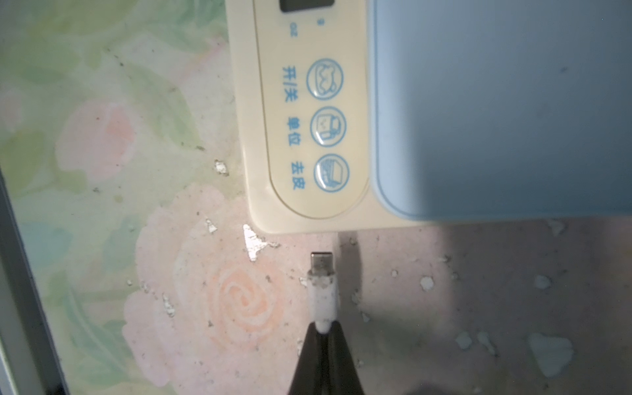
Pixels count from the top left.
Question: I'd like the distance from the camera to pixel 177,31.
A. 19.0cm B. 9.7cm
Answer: B

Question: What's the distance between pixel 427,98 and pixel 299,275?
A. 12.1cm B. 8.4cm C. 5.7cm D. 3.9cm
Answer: B

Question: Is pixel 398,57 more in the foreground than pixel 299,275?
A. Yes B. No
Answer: A

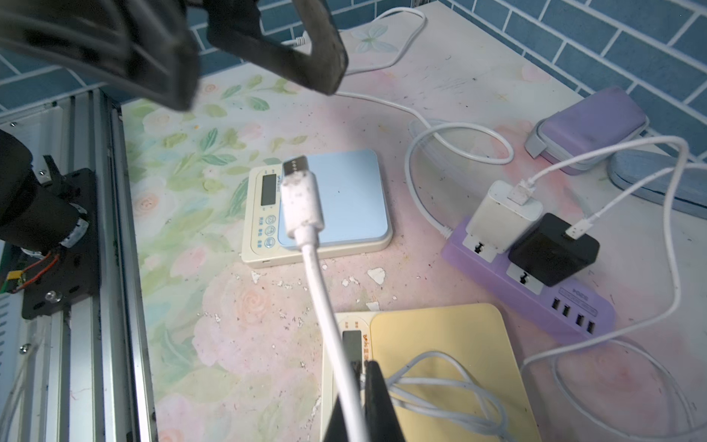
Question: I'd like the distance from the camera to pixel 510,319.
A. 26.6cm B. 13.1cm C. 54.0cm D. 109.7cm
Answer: A

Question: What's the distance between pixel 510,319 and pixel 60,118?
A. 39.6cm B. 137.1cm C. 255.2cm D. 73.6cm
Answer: D

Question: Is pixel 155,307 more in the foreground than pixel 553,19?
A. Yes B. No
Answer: A

